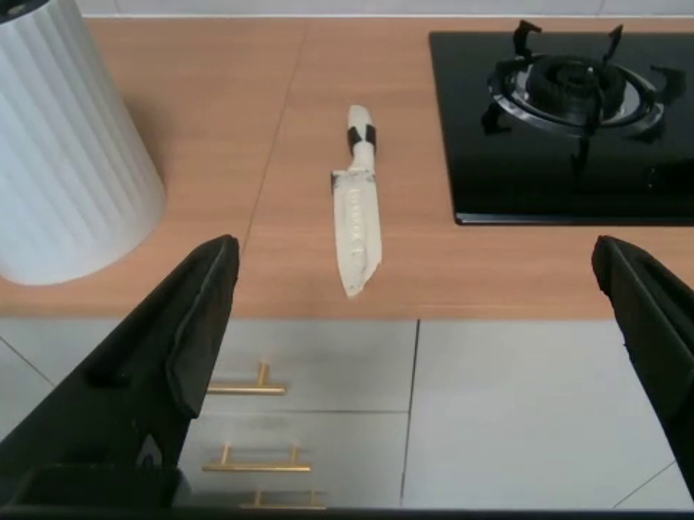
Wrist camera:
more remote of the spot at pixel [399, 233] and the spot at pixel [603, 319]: spot at pixel [399, 233]
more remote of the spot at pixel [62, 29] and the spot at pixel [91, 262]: spot at pixel [91, 262]
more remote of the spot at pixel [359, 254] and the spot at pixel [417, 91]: spot at pixel [417, 91]
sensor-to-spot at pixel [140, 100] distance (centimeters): 59.0
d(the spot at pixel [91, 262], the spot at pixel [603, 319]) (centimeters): 43.4
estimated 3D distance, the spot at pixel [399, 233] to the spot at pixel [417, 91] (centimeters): 25.0
